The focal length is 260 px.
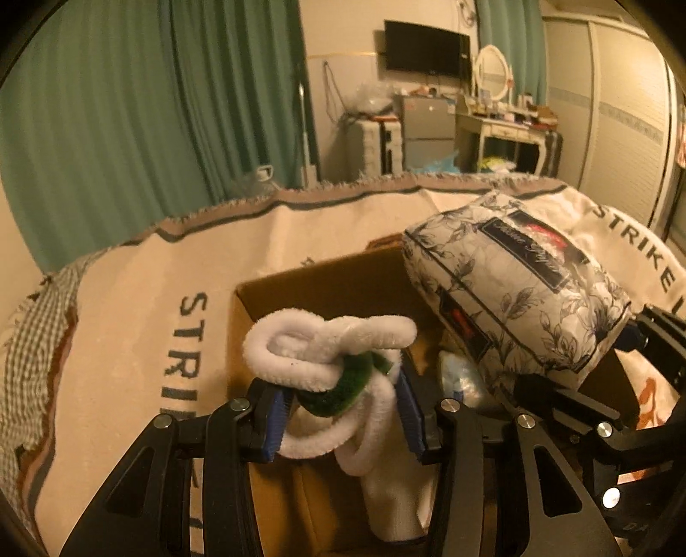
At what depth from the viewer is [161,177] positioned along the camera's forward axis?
1.118 meters

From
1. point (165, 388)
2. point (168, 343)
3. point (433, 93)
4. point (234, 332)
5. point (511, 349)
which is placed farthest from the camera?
point (433, 93)

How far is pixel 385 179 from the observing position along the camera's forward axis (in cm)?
45.3

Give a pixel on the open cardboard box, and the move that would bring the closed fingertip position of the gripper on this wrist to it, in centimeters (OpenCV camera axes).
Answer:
(325,274), offset (-0.9, -4.3, 3.8)

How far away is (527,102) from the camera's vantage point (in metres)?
1.465

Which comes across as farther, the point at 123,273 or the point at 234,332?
the point at 123,273

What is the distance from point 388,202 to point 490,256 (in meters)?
0.317

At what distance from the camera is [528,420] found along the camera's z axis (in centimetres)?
6.1

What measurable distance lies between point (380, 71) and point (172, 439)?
2132 millimetres

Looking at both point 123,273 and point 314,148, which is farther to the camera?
point 314,148

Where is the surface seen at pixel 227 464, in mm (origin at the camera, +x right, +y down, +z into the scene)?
(-28, 44, 51)

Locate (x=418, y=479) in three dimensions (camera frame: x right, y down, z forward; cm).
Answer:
(4.5, 10.9, 11.7)

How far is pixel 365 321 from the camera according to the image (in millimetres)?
87

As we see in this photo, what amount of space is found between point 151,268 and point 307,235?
0.242 metres

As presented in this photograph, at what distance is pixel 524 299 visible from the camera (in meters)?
0.087

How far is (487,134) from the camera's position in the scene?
1.424 meters

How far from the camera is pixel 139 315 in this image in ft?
0.858

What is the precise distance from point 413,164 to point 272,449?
1808 millimetres
